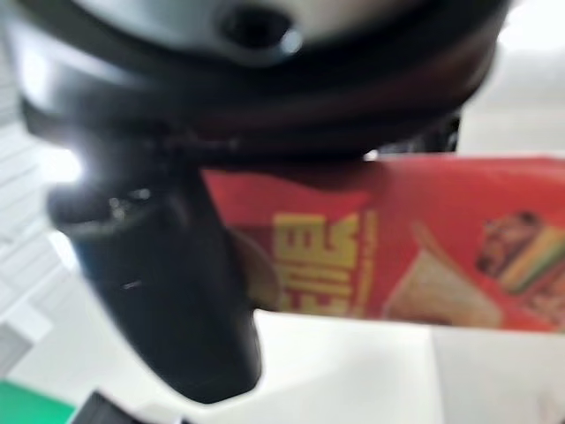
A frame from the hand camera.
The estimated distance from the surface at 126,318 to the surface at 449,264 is 8.7 centimetres.
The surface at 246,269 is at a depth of 7.6 centimetres.
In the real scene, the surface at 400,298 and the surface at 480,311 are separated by 2.2 centimetres, point to point.
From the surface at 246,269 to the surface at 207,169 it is 3.0 centimetres.
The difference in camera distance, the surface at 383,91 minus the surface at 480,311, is -2.7 centimetres.
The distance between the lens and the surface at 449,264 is 7.8 centimetres.
